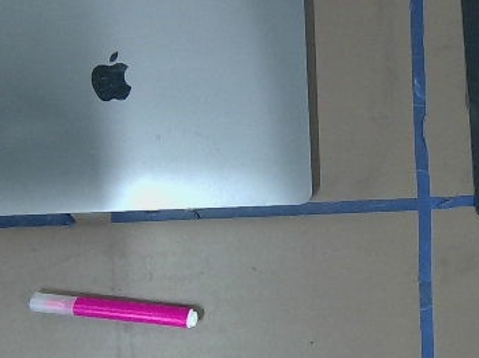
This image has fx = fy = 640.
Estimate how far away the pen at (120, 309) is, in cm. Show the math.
Actual size: about 13.4 cm
Opposite edges: (30, 300), (198, 318)
Size in pixels = sqrt((198 - 30)^2 + (318 - 300)^2) = 169 px
Distance = focal length * actual size / size in pixels = 640 * 13.4 / 169 = 50.7 cm
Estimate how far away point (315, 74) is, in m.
0.484
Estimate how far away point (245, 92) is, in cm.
48.2
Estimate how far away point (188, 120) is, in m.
0.485
